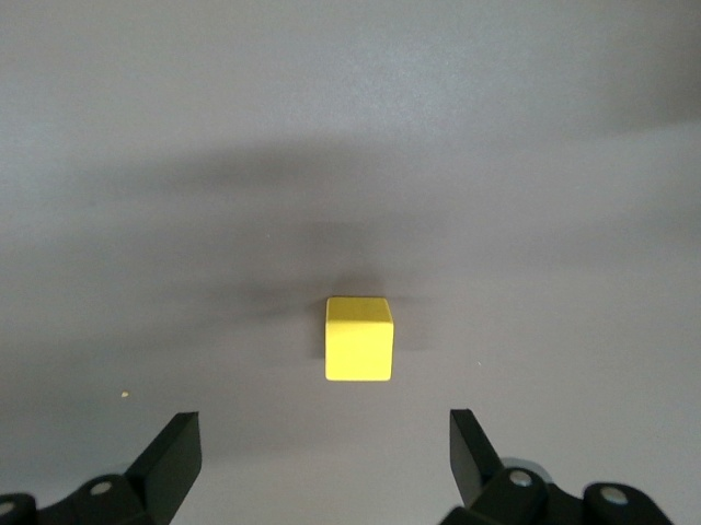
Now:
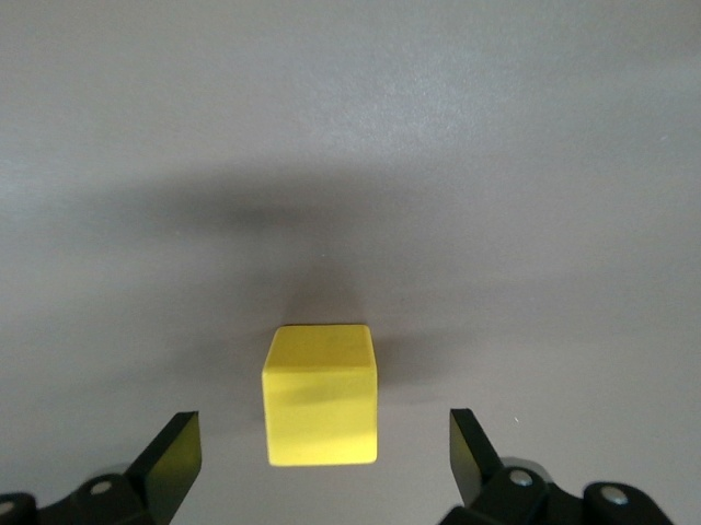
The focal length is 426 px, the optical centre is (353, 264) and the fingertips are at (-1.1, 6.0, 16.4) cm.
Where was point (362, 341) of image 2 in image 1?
[383, 308]
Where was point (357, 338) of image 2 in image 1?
[381, 306]
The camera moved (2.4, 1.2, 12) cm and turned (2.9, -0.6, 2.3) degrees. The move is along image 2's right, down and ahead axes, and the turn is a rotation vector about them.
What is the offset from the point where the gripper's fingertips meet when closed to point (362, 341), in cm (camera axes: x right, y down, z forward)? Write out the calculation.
Match in image 1: (383, 308)
Lens distortion: small
Without the rotation = (383, 308) rotated by (-2.9, 0.6, -2.3) degrees = (390, 329)
Parallax in x = 390 − 362 = 28 px
Pixels from centre = 390 − 353 = 37 px
Depth = (focal length × move right − pixels from centre × move ahead) / parallax = (426 × 2.4 − 37 × 12) / 28 = (1022.4 − 444) / 28 = 578.4 / 28 = 20.7 cm
Right of the camera = (x − centre x) × depth / focal length = (362 − 353) × 20.7 / 426 = 0.4 cm
Down from the camera = (y − centre y) × depth / focal length = (341 − 264) × 20.7 / 426 = 3.7 cm
From the fingertips = (right, down, depth) − fingertips = (0.4, 3.7, 20.7) − (-1.1, 6.0, 16.4) = (1.5, -2.3, 4.3) cm
Would the fingertips close on that exact spot? no
